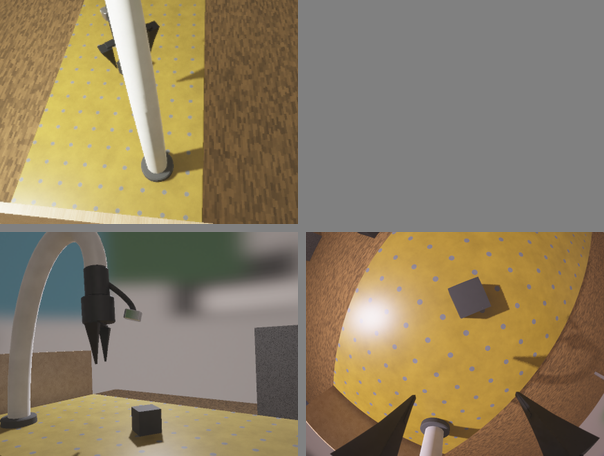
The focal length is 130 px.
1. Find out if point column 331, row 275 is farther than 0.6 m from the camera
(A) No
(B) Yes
B
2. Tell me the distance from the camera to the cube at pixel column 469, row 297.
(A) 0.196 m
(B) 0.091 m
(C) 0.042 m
A
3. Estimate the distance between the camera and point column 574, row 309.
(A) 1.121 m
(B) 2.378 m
A
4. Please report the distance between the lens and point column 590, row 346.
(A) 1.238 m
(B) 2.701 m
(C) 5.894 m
A
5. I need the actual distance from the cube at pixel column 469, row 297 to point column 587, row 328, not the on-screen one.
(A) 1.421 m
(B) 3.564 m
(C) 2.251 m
C
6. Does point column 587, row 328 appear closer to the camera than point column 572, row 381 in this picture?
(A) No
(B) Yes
B
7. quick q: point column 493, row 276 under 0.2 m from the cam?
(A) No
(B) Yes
A
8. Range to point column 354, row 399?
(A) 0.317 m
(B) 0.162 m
A
